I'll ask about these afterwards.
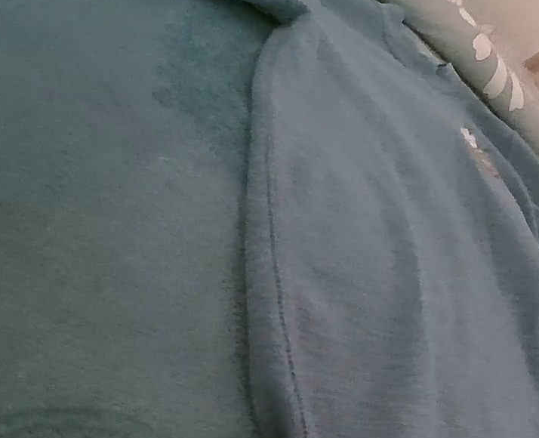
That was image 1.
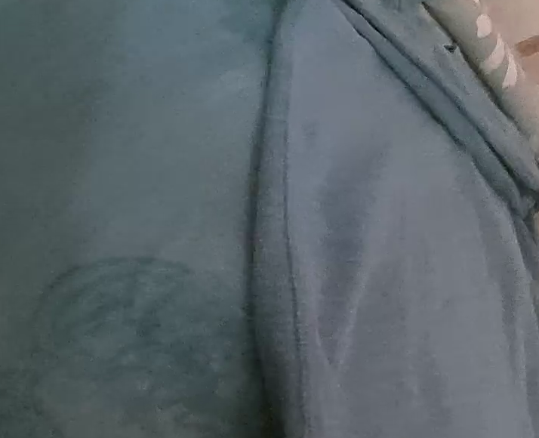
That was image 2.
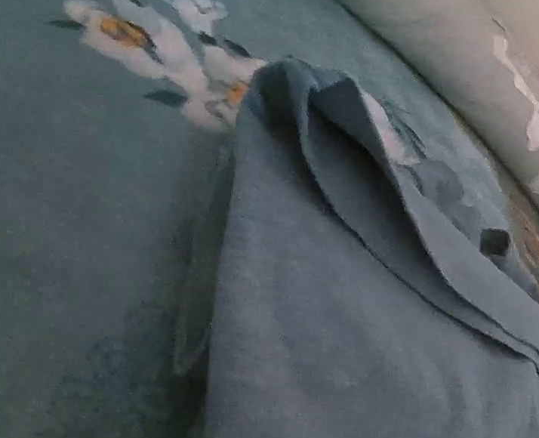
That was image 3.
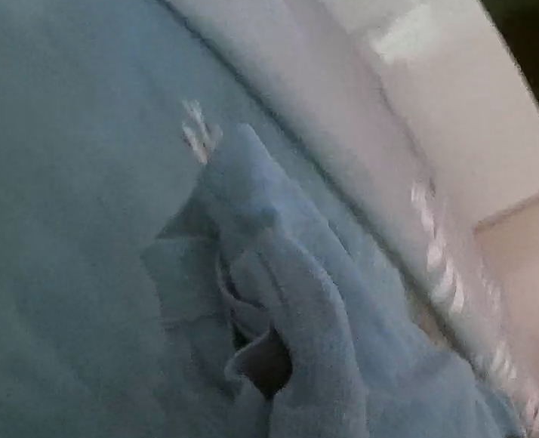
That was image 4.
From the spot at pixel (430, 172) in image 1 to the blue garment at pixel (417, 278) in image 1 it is 3.9 in.
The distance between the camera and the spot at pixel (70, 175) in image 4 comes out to 9.6 in.
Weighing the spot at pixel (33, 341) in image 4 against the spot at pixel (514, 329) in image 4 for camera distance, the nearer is the spot at pixel (33, 341) in image 4.
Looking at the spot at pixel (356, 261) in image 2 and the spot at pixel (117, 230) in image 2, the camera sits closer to the spot at pixel (117, 230) in image 2.
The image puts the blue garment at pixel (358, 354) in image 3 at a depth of 5.3 in.
